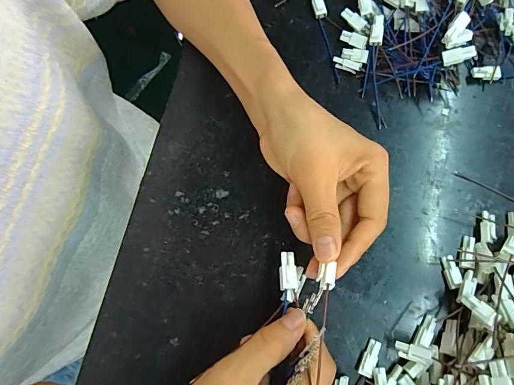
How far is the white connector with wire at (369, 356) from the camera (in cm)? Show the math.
Edges: (377, 340), (362, 376)
Physical size ≈ 2.8 cm
Apparent size = √((377 − 362)² + (376 − 340)²) = 39 px
Focal length ≈ 360 px
Depth = focal length × physical size / apparent size = 360 × 2.8 / 39 = 25.8 cm
